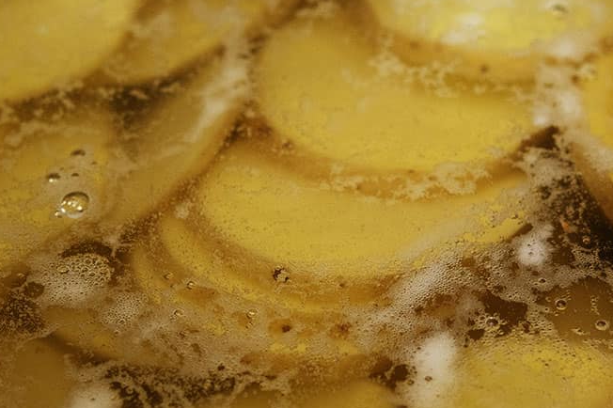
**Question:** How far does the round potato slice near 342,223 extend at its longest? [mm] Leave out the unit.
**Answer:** 57

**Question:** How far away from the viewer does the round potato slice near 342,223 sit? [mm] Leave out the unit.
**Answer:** 332

